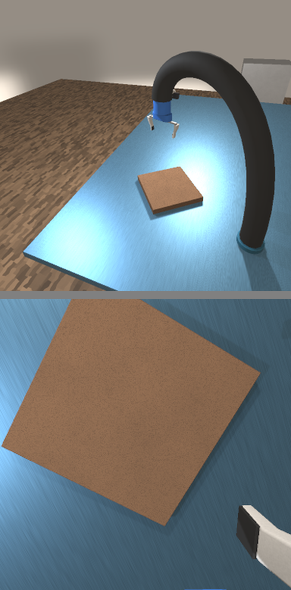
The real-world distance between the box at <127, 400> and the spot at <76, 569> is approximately 10.1 in.
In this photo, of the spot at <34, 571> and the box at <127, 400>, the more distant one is the spot at <34, 571>.
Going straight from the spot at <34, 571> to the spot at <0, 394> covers 10.0 in.
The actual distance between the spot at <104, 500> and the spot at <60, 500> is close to 2.4 in.
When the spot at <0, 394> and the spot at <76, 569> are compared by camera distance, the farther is the spot at <76, 569>.
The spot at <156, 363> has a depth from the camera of 15.1 in.
